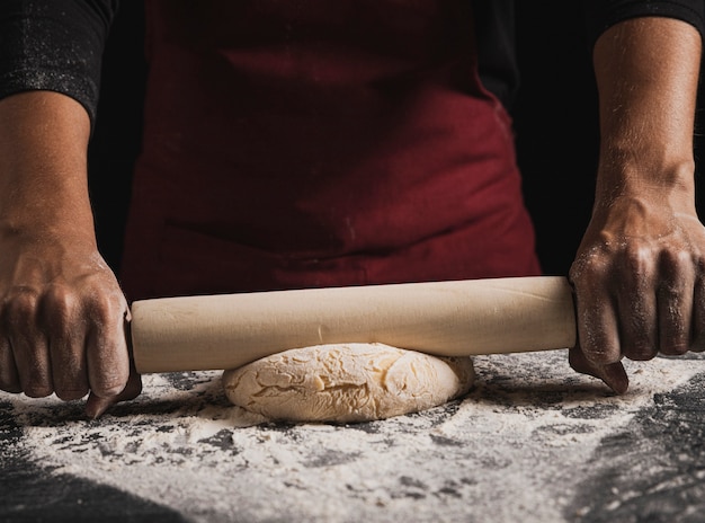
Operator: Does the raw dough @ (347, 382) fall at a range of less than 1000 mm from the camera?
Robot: Yes.
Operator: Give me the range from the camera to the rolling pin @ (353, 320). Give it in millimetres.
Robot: 787 mm.
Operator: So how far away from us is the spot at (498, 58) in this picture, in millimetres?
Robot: 1016 mm.
